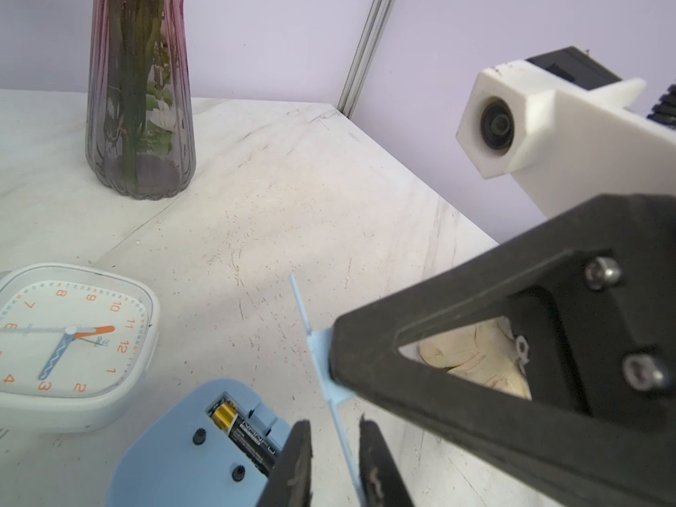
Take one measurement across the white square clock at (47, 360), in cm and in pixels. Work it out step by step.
True size ≈ 9.6 cm
Opposite edges: (40, 430), (57, 263)
Apparent size = √((57 - 40)² + (430 - 263)²) = 168 px
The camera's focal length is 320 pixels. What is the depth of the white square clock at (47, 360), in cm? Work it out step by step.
Depth = focal length × true size / apparent size = 320 × 9.6 / 168 = 18.3 cm
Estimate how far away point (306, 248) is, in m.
0.390
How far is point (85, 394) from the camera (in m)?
0.185
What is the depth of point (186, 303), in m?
0.281
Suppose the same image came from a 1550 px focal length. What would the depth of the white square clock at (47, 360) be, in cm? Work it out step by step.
Depth = focal length × true size / apparent size = 1550 × 9.6 / 168 = 88.6 cm
